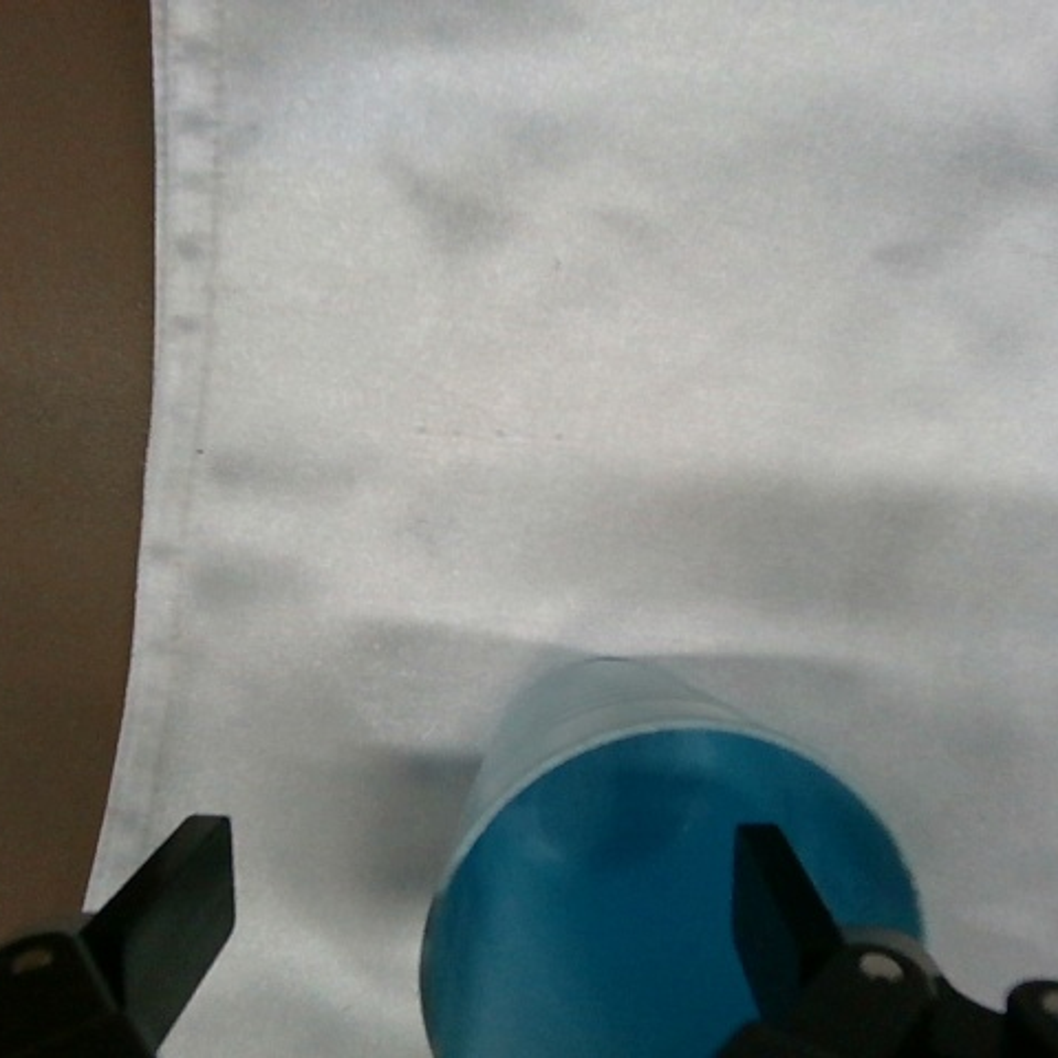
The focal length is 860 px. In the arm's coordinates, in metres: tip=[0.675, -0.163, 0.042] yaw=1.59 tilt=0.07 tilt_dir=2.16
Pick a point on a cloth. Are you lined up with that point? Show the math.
Cloth: pixel (768, 351)
Going straight down, the gripper lands at: (484, 830)
Error right in the picture: about 0.069 m
Error up in the picture: about 0.103 m
Picture right, in the arm's axes = (cos(yaw), sin(yaw)) = (cos(1.59), sin(1.59)) = (-0.019, 1.000)
Picture up, in the arm's axes = (-sin(yaw), cos(yaw)) = (-1.000, -0.019)
Move = error right * picture right + error up * picture up = 0.069 * (-0.019, 1.000) + 0.103 * (-1.000, -0.019) = (-0.104, 0.067) m
New position = tip + move = (0.675, -0.163) + (-0.104, 0.067) = (0.571, -0.096) m
Distance to move = sqrt((-0.104)^2 + 0.067^2) = 0.124 m
Lined up (within 0.02 m)? 0.124 >= 0.02, so no
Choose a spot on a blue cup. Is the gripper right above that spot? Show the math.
Blue cup: pixel (578, 935)
Going straight down, the gripper lands at: (484, 830)
Error right in the picture: about 0.020 m
Error up in the picture: about -0.025 m
Picture right, in the arm's axes = (cos(yaw), sin(yaw)) = (cos(1.59), sin(1.59)) = (-0.019, 1.000)
Picture up, in the arm's axes = (-sin(yaw), cos(yaw)) = (-1.000, -0.019)
Move = error right * picture right + error up * picture up = 0.020 * (-0.019, 1.000) + (-0.025) * (-1.000, -0.019) = (0.025, 0.020) m
New position = tip + move = (0.675, -0.163) + (0.025, 0.020) = (0.700, -0.143) m
Distance to move = sqrt(0.025^2 + 0.020^2) = 0.032 m
Lined up (within 0.02 m)? 0.032 >= 0.02, so no
